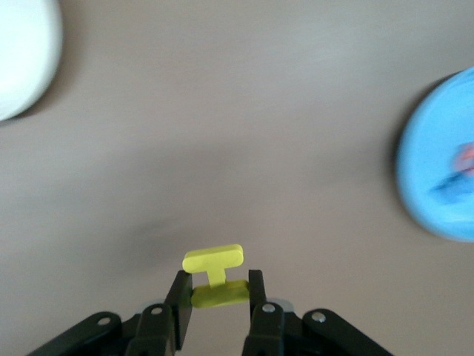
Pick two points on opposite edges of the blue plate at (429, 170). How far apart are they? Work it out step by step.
Physical span ≈ 16.3 cm
Edges: (434, 89), (434, 233)
Apparent span = 233 − 89 = 144 px
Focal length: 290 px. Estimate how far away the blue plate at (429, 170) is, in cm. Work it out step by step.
Distance from the camera = focal length × physical span / apparent span = 290 × 16.3 / 144 = 32.8 cm
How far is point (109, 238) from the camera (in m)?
0.350
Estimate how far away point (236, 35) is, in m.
0.299
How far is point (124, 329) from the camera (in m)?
0.110
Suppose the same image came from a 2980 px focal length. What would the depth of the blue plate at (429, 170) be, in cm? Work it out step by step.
Distance from the camera = focal length × physical span / apparent span = 2980 × 16.3 / 144 = 337.3 cm
